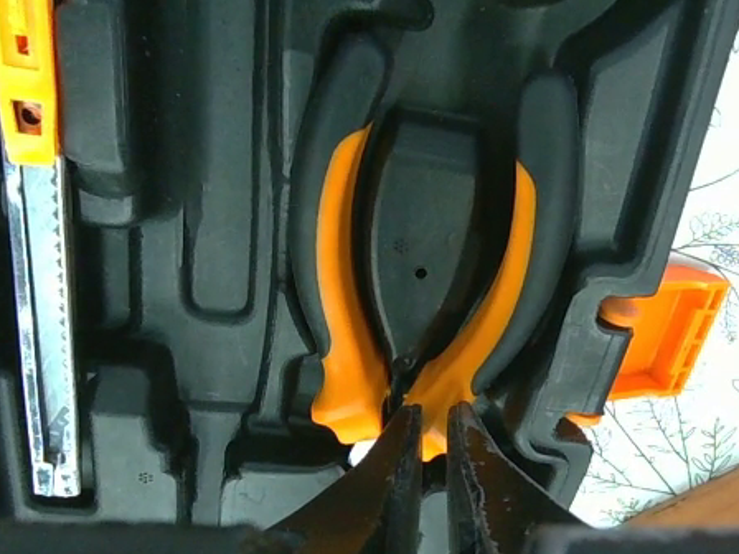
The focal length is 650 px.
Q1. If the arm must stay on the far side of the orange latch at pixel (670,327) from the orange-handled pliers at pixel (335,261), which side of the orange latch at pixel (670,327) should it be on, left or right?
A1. Right.

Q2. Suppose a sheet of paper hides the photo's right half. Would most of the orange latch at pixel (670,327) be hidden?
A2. Yes.

